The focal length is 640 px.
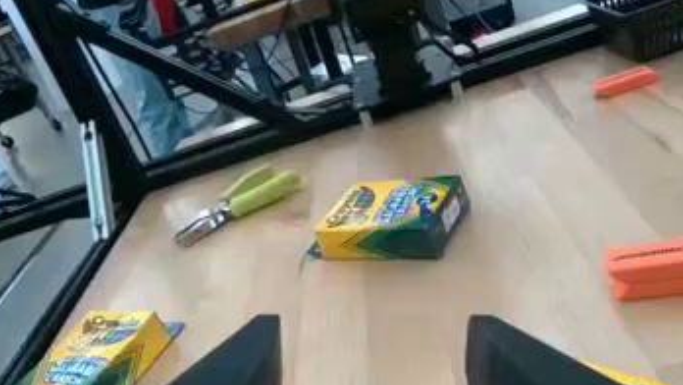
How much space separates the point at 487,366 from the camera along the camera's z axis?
96 millimetres

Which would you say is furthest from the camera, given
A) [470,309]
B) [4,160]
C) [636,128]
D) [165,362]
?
[4,160]

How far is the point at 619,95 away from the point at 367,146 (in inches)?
9.78

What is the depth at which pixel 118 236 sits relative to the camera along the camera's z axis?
71.4cm

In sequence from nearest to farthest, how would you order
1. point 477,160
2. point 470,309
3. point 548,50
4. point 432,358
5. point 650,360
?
point 650,360, point 432,358, point 470,309, point 477,160, point 548,50

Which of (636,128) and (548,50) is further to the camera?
(548,50)

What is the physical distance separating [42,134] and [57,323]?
5.041m

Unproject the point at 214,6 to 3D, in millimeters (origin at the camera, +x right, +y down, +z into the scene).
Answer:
(-423, -614, 2149)

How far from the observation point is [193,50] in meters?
2.105

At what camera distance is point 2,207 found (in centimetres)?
86.3

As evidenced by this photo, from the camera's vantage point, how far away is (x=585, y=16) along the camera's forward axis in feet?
2.519

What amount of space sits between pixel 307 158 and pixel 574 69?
299 millimetres

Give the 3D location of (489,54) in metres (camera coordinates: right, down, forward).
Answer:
(0.177, -0.165, 0.782)

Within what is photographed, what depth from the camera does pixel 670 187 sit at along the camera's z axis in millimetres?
435

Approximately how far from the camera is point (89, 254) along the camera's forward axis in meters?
0.679

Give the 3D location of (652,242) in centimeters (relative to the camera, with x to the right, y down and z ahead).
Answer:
(18.9, 3.1, 39.0)

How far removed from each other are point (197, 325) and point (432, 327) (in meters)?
0.191

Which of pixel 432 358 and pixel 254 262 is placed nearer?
pixel 432 358

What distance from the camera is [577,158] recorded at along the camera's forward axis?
1.689ft

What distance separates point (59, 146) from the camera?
4.891 meters

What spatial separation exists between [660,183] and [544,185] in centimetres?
8.1

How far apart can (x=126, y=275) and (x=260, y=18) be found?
151.6 centimetres

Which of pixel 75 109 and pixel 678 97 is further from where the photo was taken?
pixel 75 109
